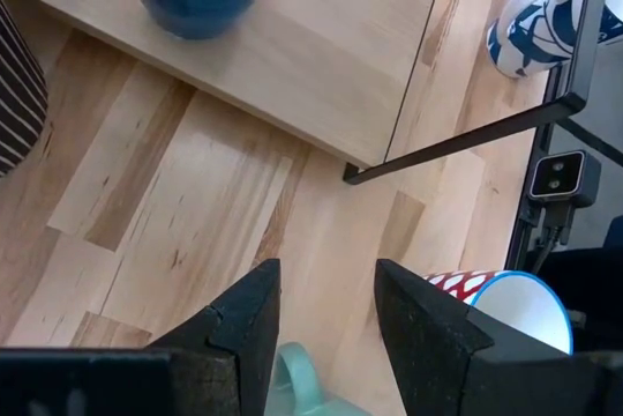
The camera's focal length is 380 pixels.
Which direction, right or left, must x grow across the image so that the red-and-white patterned mug located at column 508, row 294 gets a smaller x than the teal mug located at column 298, row 396? Left
If a laser pointer held at the white handle located at column 502, row 24 put its dot on the teal mug located at column 298, row 396, in which direction across the image was it shining, right or left? Left
Of the left or right border of the picture, which does the white handle located at column 502, row 24 sit away from? Left
Counting everything to the gripper's right as seen by the camera, is the red-and-white patterned mug located at column 508, row 294 one of the things counted? Yes
